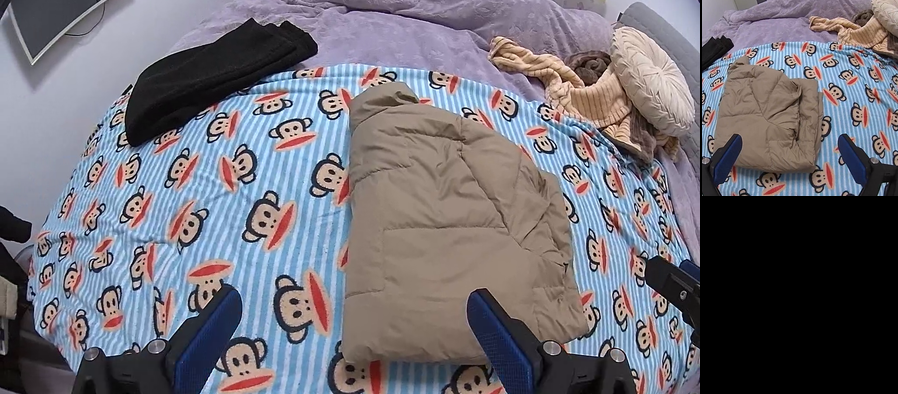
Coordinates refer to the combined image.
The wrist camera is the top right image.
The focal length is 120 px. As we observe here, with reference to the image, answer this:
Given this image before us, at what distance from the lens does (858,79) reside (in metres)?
0.443

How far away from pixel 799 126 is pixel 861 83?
31.6cm

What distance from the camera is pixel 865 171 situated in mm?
64

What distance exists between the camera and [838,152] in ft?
1.025

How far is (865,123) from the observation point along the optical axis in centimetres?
35.4

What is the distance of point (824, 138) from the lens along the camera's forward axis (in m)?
0.335

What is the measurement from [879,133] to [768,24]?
902mm

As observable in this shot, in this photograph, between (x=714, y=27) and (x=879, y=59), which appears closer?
(x=879, y=59)

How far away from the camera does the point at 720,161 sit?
6.6 cm

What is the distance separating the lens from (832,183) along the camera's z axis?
0.263 metres

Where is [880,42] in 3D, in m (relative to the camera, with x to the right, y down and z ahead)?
(0.441, -0.298, 0.500)

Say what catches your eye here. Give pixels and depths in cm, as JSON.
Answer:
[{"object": "striped cream garment", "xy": [859, 34], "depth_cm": 52.2}]

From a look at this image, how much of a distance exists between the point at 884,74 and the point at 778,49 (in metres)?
0.500

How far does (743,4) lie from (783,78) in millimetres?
2816

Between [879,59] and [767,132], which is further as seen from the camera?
[879,59]

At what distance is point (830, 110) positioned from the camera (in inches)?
15.18

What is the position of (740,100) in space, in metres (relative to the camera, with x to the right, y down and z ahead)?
(-0.156, 0.006, 0.289)

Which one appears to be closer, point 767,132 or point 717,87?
point 767,132
